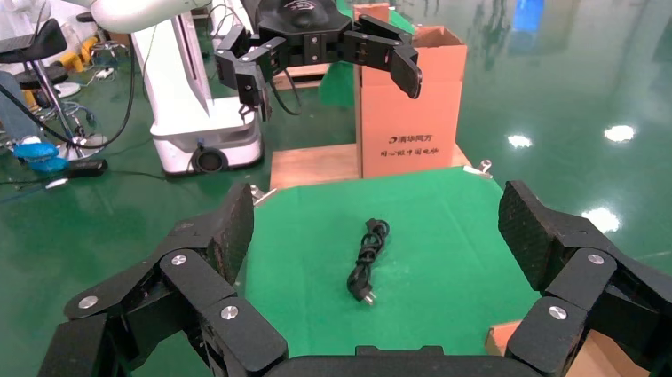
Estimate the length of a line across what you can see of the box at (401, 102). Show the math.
Physical span ≈ 41.4 cm
Endpoints: (356, 102), (459, 102)
Span in the image = 459 - 356 = 103 px
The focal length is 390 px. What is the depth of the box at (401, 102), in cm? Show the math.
Depth = focal length × physical span / span in the image = 390 × 41.4 / 103 = 156.8 cm
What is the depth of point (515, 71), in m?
3.333
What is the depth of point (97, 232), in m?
1.970
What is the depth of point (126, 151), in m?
2.640
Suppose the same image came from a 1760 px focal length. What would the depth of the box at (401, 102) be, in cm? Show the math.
Depth = focal length × physical span / span in the image = 1760 × 41.4 / 103 = 707.4 cm
